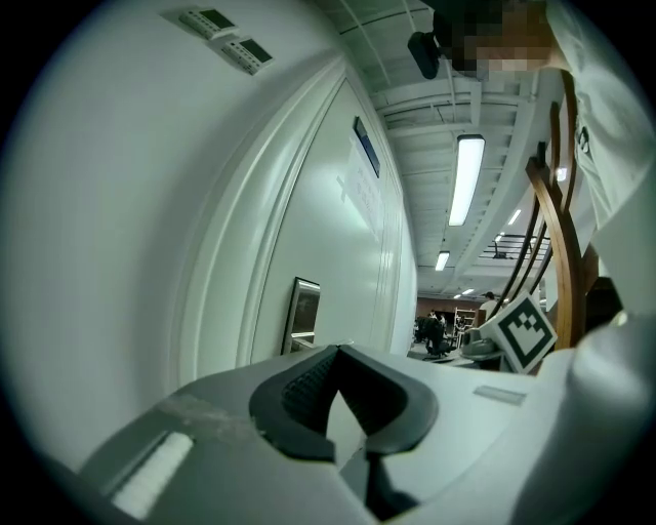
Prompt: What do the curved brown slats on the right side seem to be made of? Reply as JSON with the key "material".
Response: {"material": "wood"}

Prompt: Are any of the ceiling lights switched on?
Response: Yes, they are lit.

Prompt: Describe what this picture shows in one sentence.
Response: A fisheye view over a black gripper shows a pale door and wall on the left, a person in a light top beside curved brown slats and a black-and-white patterned marker on the right, and a large room with ceiling lights behind.

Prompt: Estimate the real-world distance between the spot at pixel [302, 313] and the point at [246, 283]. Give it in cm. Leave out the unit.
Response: 12.9

